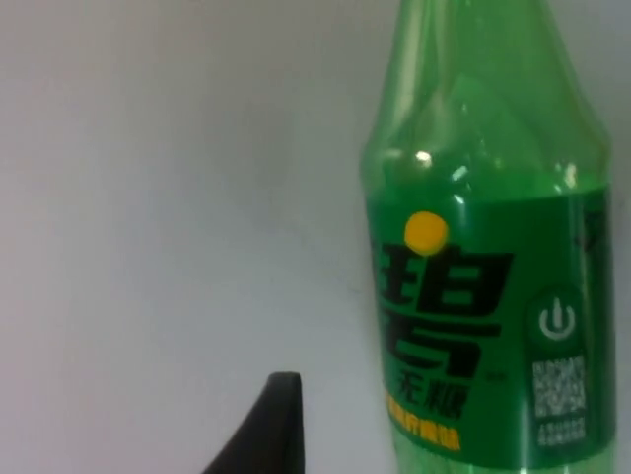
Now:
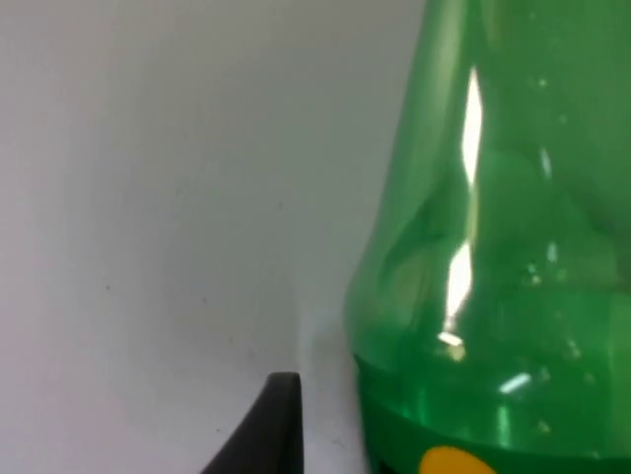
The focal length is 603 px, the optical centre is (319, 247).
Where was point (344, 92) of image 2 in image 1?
[364, 49]
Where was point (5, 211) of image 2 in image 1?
[142, 127]
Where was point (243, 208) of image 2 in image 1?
[297, 126]
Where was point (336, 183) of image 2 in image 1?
[359, 109]
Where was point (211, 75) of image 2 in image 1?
[279, 38]
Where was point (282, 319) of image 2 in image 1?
[321, 203]
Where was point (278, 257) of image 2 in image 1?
[319, 160]
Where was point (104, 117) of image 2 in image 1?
[209, 65]
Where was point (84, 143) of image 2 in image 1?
[195, 82]
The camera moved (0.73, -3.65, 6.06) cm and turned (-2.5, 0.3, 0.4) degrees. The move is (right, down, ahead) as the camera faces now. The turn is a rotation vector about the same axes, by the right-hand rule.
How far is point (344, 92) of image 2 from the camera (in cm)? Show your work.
In image 1: (364, 49)
Lens distortion: small
Without the rotation = (364, 49) rotated by (2.5, -0.3, -0.4) degrees = (360, 19)
Parallax in y = 19 − 92 = -73 px
Pixels from centre = 19 − 247 = -228 px
Depth = (focal length × move down − pixels from centre × move ahead) / parallax = (603 × (-3.65) − (-228) × 6.06) / (-73) = (-2200.95 − (-1381.68)) / (-73) = -819.27 / (-73) = 11.2 cm
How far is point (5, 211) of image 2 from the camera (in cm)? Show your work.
In image 1: (142, 127)
Lens distortion: small
Without the rotation = (142, 127) rotated by (2.5, -0.3, -0.4) degrees = (136, 100)
Parallax in x = 136 − 5 = 131 px
Pixels from centre = 136 − 319 = -183 px
Depth = (focal length × move right − pixels from centre × move ahead) / parallax = (603 × 0.73 − (-183) × 6.06) / 131 = (440.19 − (-1108.98)) / 131 = 1549.17 / 131 = 11.8 cm
